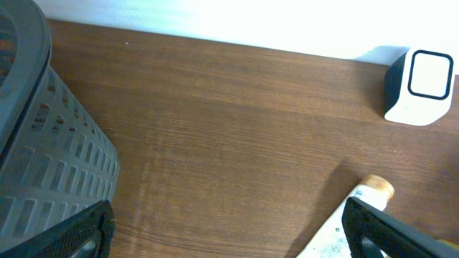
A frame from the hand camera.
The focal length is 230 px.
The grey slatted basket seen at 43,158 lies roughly 189 mm from the fingertips.
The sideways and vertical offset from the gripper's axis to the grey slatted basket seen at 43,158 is 159 mm left and 36 mm down.
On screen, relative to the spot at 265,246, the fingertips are higher.
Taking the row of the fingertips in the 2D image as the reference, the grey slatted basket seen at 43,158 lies above it.
